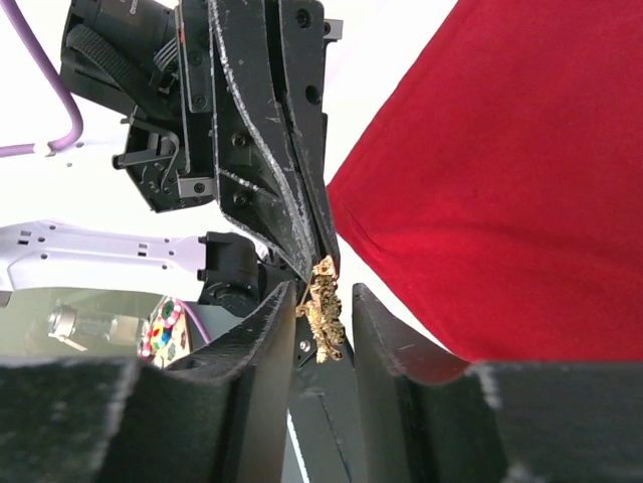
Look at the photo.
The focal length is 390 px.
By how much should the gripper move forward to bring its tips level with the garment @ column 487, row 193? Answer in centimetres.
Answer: I'd say 19.3 cm.
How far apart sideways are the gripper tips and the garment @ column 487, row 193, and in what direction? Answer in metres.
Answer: About 0.156 m to the right, I think.
